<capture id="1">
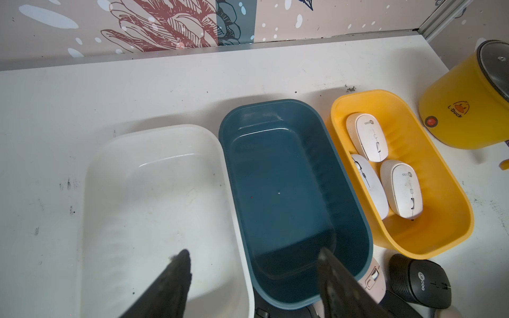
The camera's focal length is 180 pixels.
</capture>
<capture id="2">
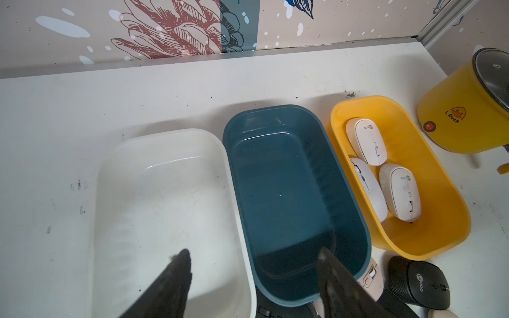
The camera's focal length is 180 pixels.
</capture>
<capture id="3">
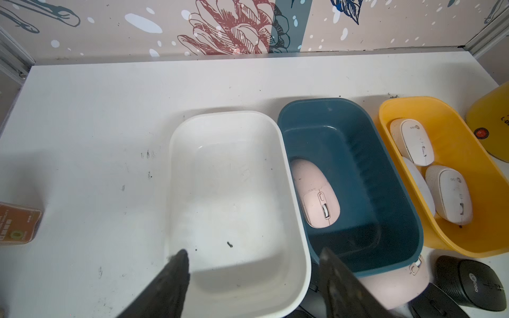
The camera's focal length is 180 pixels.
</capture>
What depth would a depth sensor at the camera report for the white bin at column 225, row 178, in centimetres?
30.1

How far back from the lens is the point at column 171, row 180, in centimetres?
23.1

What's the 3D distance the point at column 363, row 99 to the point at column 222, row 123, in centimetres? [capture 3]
33.6

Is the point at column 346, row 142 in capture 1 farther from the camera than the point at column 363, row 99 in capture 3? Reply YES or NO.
NO

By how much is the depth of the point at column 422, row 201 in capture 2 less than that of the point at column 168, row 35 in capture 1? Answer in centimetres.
5.2

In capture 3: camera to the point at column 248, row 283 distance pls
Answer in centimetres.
24.5

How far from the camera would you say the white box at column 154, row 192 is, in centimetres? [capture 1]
26.5

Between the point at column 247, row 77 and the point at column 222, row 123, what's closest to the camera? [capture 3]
point at column 222, row 123

